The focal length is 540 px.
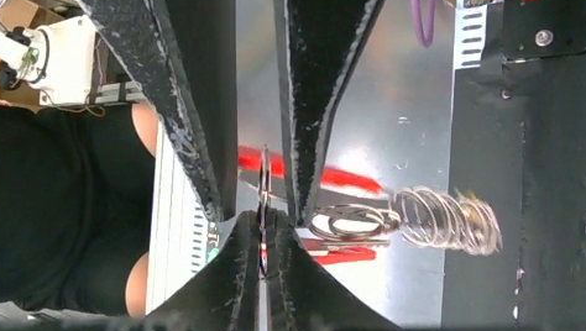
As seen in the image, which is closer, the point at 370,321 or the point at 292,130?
the point at 370,321

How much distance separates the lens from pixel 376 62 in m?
0.567

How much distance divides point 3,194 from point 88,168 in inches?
6.11

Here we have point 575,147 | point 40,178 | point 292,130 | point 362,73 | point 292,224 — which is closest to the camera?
point 292,130

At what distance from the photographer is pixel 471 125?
0.500 meters

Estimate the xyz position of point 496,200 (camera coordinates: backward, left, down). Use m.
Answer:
(-0.482, -0.180, 0.031)

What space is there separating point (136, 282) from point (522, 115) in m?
0.664

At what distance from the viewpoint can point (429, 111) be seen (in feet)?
1.726

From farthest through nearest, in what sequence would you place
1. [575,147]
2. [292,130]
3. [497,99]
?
1. [497,99]
2. [575,147]
3. [292,130]

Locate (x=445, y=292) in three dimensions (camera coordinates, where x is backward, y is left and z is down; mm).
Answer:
(-507, -142, 118)

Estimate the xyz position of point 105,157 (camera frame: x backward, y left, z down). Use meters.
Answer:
(-0.995, 0.356, -0.015)

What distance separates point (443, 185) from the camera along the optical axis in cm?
51.4

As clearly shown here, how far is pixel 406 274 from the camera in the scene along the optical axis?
53.4 centimetres

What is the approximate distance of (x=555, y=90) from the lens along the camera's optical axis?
1.500 feet

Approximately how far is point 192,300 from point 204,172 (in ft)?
0.139

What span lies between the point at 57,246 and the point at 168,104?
3.125 ft

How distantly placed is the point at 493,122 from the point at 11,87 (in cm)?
76.8

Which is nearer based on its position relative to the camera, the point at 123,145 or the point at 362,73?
the point at 362,73

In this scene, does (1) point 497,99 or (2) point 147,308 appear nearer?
(1) point 497,99

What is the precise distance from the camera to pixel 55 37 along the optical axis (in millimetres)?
870

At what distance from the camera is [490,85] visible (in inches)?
19.33

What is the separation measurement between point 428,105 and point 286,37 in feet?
1.494

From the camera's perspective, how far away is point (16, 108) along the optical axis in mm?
1016
